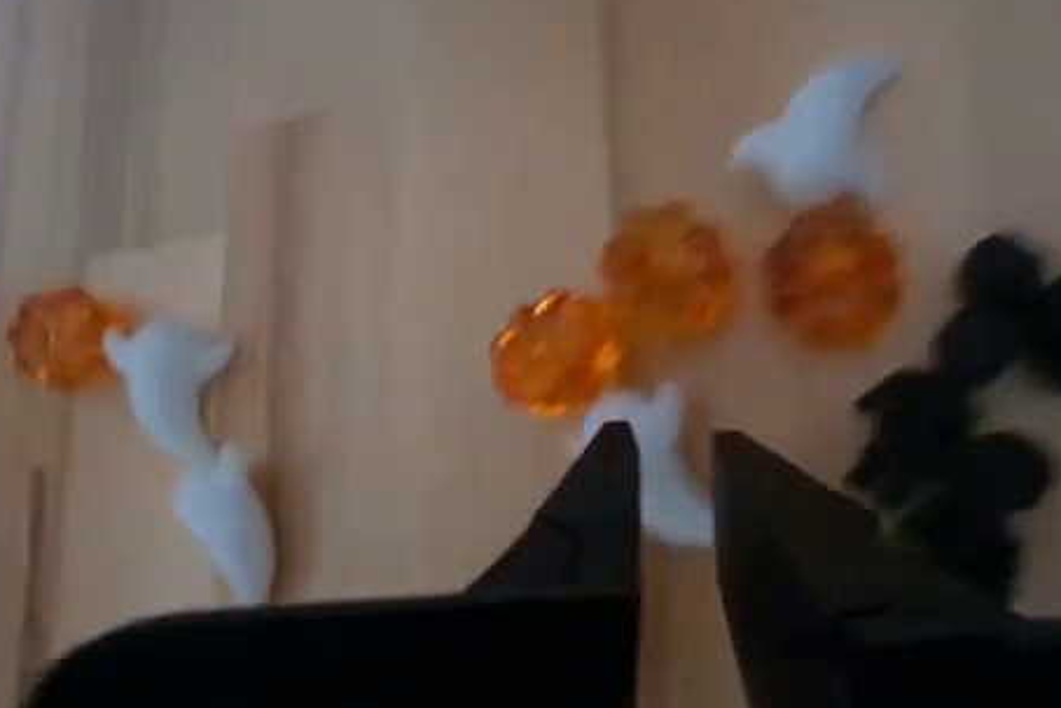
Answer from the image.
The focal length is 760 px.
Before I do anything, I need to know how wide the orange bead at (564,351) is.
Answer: 2.3 cm.
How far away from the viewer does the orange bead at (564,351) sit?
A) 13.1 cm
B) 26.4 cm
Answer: A
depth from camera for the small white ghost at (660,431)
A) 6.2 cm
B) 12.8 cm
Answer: B
